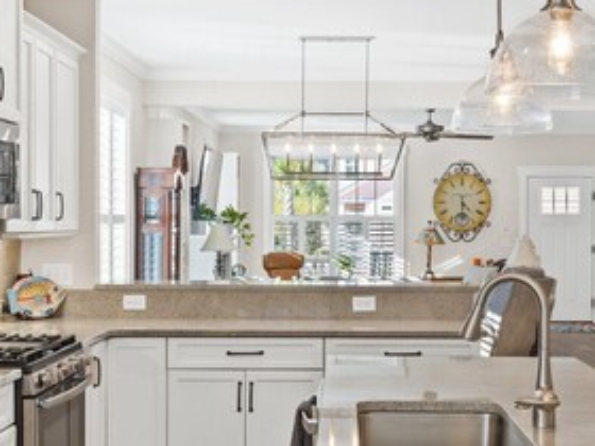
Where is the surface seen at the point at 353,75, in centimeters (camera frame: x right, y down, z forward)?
(47, -122, 841)

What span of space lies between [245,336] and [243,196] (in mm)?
7941

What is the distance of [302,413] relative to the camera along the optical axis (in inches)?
102

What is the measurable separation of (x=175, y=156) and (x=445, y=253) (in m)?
4.60

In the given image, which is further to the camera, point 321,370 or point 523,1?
point 523,1

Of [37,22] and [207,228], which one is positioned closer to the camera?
[37,22]

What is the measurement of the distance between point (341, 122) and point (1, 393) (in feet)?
26.1

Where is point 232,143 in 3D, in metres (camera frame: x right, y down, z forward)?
(-0.79, -0.98, 12.53)

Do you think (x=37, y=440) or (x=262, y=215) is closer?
(x=37, y=440)

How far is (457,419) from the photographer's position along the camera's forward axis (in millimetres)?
2575

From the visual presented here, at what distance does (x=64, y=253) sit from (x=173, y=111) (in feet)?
12.8

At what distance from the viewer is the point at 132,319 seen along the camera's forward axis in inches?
203

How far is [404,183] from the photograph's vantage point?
12.4 m

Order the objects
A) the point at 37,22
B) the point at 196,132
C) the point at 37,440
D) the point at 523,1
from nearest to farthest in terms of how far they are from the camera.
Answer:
1. the point at 37,440
2. the point at 37,22
3. the point at 523,1
4. the point at 196,132

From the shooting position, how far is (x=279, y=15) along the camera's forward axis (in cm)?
622

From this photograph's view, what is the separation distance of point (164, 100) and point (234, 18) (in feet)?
8.37

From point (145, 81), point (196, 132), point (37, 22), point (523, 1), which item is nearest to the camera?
point (37, 22)

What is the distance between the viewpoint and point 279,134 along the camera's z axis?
23.7 feet

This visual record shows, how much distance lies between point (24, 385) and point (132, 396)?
129 centimetres

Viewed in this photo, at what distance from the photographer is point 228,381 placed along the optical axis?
468 centimetres

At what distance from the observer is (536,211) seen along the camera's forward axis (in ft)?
40.6

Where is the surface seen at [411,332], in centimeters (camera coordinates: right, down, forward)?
(53, 51, 476)

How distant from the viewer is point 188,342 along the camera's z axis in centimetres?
467
